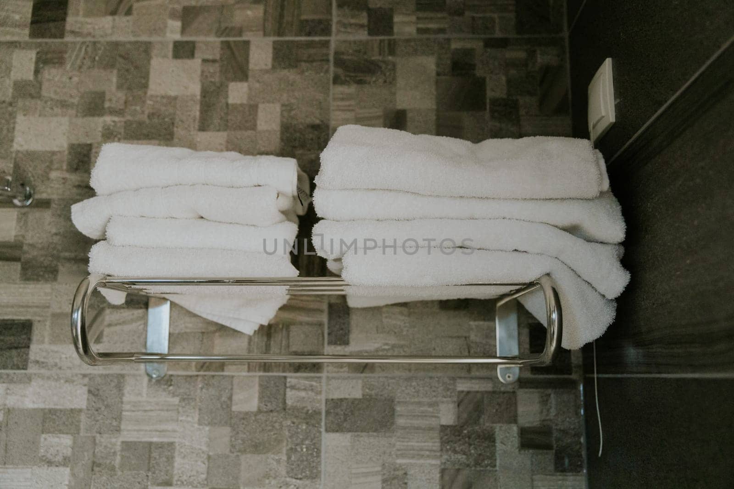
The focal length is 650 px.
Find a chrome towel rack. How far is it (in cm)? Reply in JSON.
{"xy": [295, 289], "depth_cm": 72.3}
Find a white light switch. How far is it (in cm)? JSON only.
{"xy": [601, 101], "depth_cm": 73.0}
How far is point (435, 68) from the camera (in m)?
0.855
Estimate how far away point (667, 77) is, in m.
0.616
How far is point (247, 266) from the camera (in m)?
0.684
